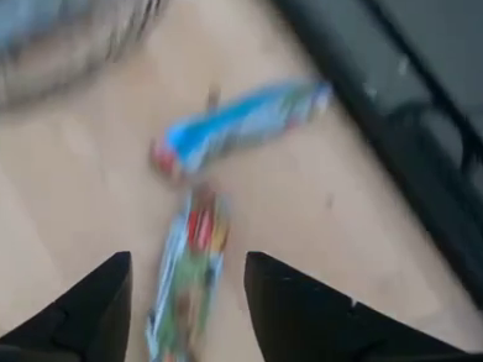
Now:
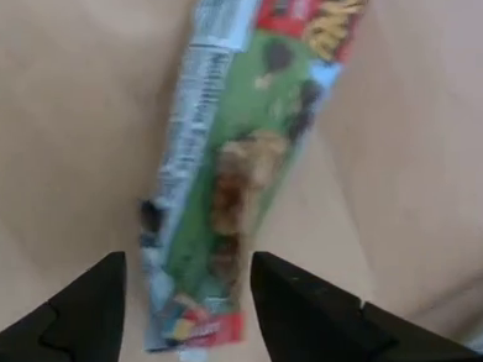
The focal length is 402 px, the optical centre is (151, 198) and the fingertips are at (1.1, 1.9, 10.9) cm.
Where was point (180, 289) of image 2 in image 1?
[163, 351]
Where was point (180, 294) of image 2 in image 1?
[163, 354]
